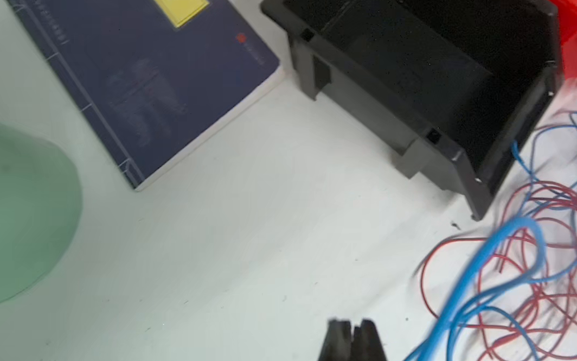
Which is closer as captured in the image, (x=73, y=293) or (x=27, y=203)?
(x=27, y=203)

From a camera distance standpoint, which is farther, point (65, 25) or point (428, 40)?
point (65, 25)

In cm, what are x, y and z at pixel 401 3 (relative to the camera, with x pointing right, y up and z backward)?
(9.3, 13.7, -27.7)

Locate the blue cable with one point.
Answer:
(478, 276)

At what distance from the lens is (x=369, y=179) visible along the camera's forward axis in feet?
0.85

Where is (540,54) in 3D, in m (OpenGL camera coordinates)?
(0.170, 0.079, -0.213)

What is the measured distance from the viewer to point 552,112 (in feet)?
0.83

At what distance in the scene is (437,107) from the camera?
0.26m

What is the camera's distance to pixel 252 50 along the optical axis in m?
0.27

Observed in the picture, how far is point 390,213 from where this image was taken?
0.832 feet

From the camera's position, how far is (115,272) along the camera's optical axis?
0.27 meters

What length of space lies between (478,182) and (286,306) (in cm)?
14.2

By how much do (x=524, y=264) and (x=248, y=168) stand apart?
0.20m

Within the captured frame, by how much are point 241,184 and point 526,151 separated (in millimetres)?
213

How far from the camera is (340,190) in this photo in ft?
0.85

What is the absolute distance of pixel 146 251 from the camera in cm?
26.7

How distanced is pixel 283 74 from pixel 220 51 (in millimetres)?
49
